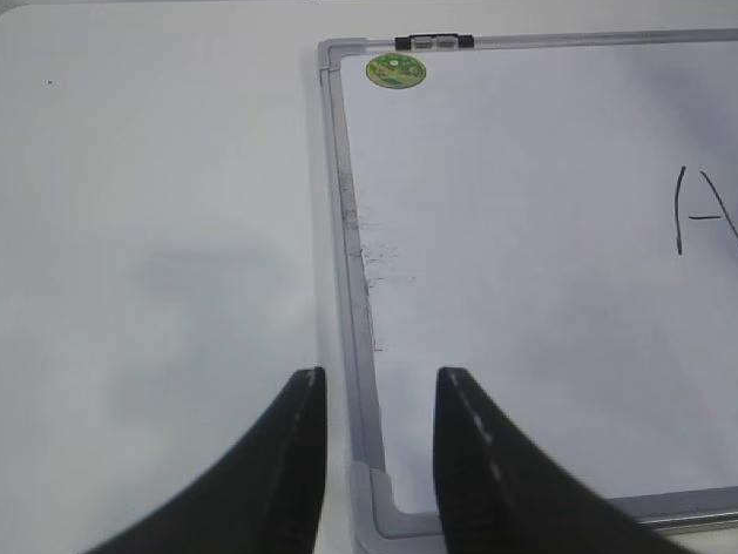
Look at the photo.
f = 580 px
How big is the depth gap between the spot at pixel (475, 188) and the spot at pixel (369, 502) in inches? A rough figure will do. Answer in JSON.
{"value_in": 5}

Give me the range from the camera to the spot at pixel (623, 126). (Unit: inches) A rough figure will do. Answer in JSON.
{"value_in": 19}

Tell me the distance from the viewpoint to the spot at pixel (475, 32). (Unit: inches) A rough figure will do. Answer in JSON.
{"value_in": 22}

